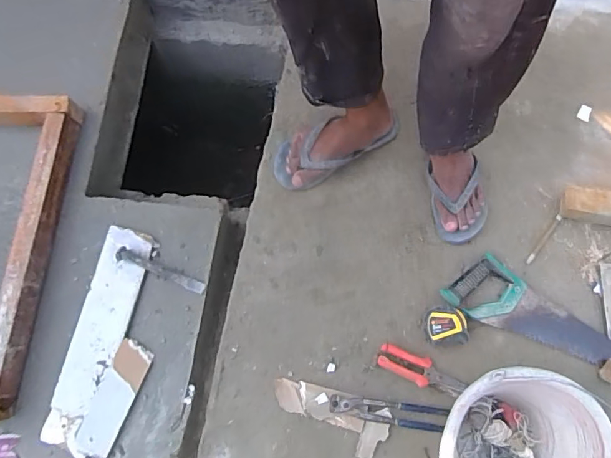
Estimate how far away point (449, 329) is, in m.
0.82
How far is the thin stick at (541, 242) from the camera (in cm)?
88.5
